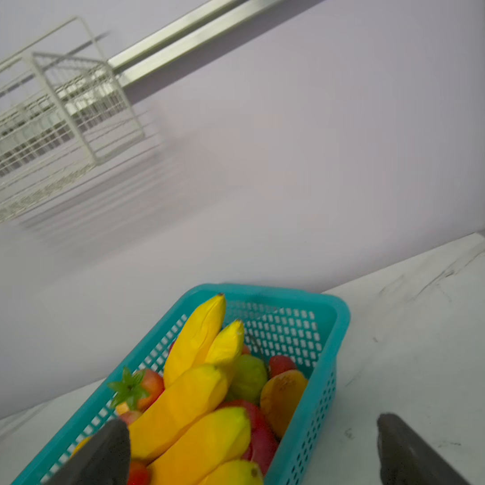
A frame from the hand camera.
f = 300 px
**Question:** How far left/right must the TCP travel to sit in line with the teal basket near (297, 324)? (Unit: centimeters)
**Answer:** right: 6.2 cm

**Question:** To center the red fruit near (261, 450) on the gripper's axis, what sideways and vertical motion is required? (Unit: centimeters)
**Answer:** right: 1.3 cm; down: 16.5 cm

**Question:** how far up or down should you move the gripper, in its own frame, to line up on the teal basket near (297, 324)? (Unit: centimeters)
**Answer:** down: 14.2 cm

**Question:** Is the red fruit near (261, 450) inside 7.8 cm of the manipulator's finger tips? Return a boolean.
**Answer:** false

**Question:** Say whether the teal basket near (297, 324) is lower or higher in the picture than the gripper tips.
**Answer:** higher

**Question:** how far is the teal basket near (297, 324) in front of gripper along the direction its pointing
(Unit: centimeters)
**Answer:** about 22.8 cm

